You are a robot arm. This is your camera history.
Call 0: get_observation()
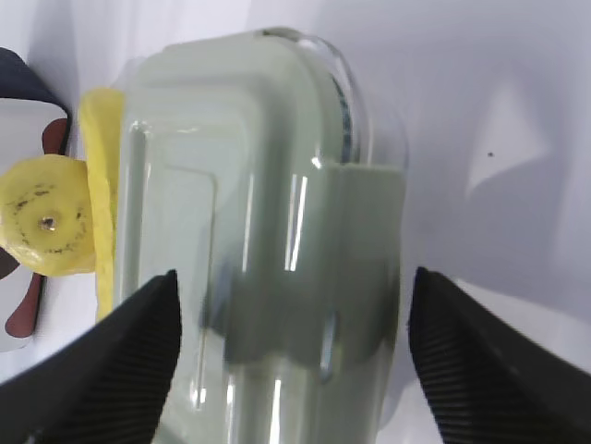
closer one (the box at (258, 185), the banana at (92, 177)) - The box.
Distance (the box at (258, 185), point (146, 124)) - 0.057 metres.
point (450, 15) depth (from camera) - 0.138 metres.
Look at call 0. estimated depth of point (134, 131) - 0.139 metres.
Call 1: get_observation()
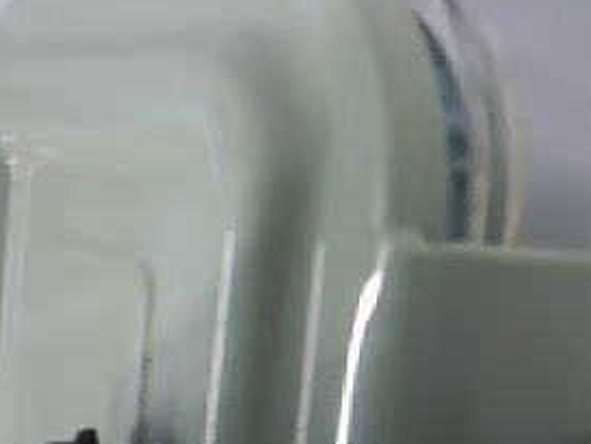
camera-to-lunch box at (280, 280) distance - 0.098 metres.
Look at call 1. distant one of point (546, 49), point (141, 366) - Point (546, 49).
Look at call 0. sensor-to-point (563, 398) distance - 0.066 metres.
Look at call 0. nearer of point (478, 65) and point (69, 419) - Point (69, 419).
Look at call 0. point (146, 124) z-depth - 0.136 metres.
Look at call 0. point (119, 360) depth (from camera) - 0.084 metres.
